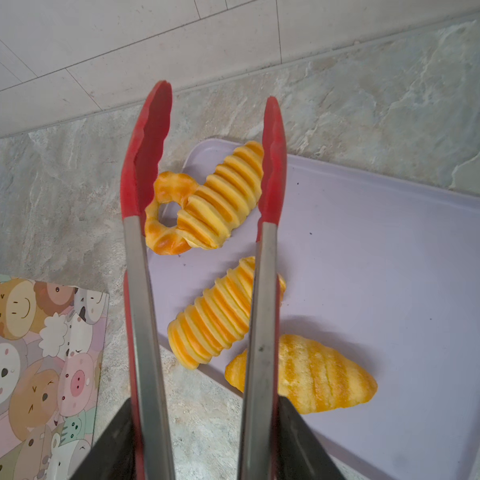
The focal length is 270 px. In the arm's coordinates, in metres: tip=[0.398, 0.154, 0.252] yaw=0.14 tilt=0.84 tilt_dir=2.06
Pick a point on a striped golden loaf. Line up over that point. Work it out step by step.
Striped golden loaf: pixel (213, 324)
Where the gripper would land: (276, 369)
Gap right in the picture ≈ -0.057 m
Gap up in the picture ≈ 0.044 m
Picture right, in the arm's axes = (cos(yaw), sin(yaw)) = (cos(0.14), sin(0.14)) = (0.990, 0.140)
Picture up, in the arm's axes = (-sin(yaw), cos(yaw)) = (-0.140, 0.990)
Move = gap right × picture right + gap up × picture up = -0.057 × (0.990, 0.140) + 0.044 × (-0.140, 0.990) = (-0.063, 0.036) m
Goal = tip + move = (0.398, 0.154) + (-0.063, 0.036) = (0.335, 0.190) m
Length of the move = √((-0.063)² + 0.036²) = 0.073 m
Already lined up (within 0.02 m)? 0.073 ≥ 0.02, so no
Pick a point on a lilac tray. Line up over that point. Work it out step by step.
Lilac tray: pixel (410, 265)
Where the gripper would land: (276, 369)
Gap right in the picture ≈ 0.143 m
Gap up in the picture ≈ 0.095 m
Picture right, in the arm's axes = (cos(yaw), sin(yaw)) = (cos(0.14), sin(0.14)) = (0.990, 0.140)
Picture up, in the arm's axes = (-sin(yaw), cos(yaw)) = (-0.140, 0.990)
Move = gap right × picture right + gap up × picture up = 0.143 × (0.990, 0.140) + 0.095 × (-0.140, 0.990) = (0.128, 0.114) m
Goal = tip + move = (0.398, 0.154) + (0.128, 0.114) = (0.526, 0.268) m
Length of the move = √(0.128² + 0.114²) = 0.171 m
Already lined up (within 0.02 m)? 0.171 ≥ 0.02, so no
